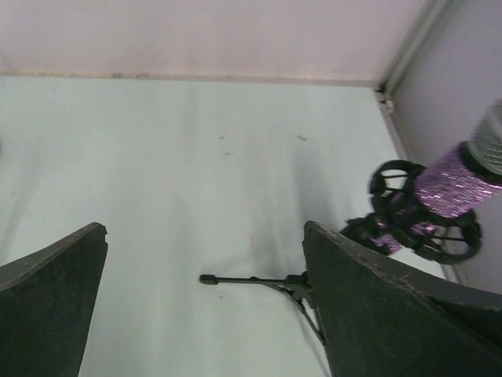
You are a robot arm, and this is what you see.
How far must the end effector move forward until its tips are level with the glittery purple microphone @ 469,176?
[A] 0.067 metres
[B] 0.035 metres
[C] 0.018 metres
[A]
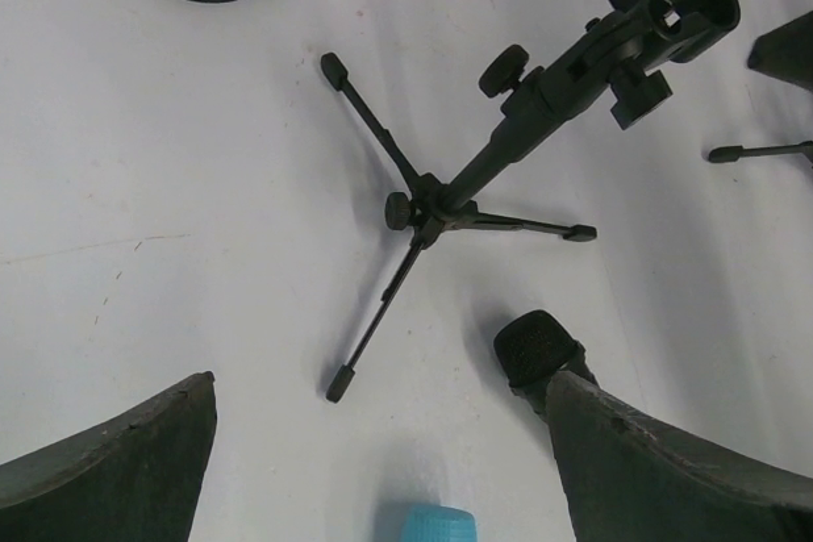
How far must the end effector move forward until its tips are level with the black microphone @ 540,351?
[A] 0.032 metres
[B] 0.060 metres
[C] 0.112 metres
[C]
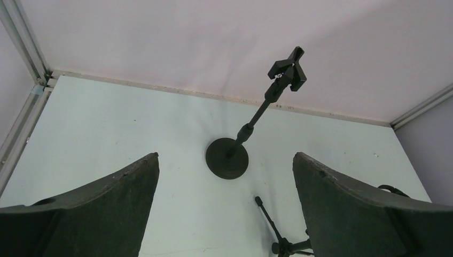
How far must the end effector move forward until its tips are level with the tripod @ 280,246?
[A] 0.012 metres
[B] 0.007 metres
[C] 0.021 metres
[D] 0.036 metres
[D]
